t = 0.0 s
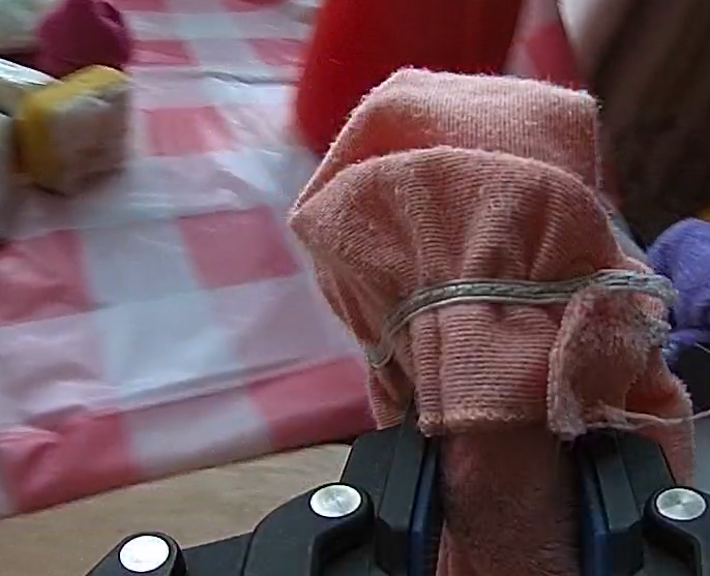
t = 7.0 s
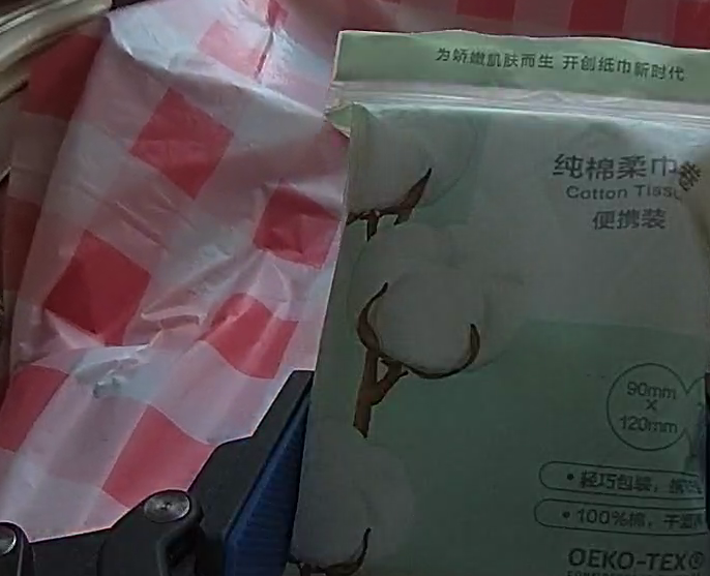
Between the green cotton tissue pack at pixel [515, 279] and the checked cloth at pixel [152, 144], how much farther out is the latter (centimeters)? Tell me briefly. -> About 27.4 cm.
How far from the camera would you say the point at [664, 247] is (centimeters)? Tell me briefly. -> About 9.2 cm.
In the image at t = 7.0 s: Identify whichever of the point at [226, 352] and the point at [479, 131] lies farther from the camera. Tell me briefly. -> The point at [226, 352], I'd say.
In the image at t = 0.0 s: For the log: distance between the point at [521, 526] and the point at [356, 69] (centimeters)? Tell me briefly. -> Just about 30.6 cm.
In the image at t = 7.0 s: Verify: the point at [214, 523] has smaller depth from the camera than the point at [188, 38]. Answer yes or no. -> Yes.
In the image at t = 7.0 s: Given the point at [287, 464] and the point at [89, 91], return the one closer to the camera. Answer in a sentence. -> The point at [287, 464] is closer.
